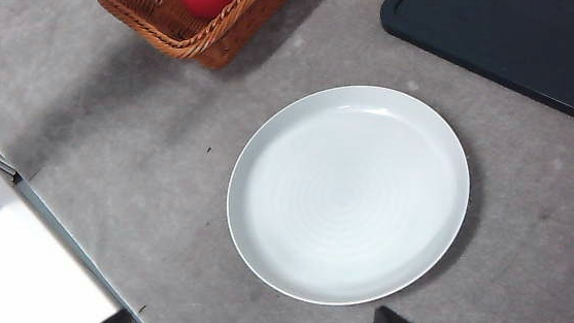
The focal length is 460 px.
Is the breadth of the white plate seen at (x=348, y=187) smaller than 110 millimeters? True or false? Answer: false
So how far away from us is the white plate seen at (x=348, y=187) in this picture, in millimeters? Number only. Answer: 372
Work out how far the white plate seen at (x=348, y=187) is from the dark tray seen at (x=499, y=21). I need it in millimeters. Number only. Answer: 183
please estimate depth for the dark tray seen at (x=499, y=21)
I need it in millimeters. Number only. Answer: 379
